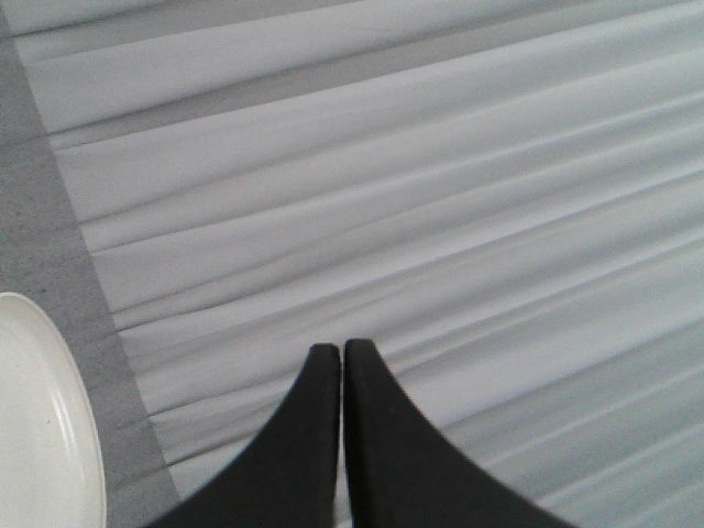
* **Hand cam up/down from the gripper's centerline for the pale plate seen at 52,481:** Down.
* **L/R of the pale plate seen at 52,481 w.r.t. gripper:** Left.
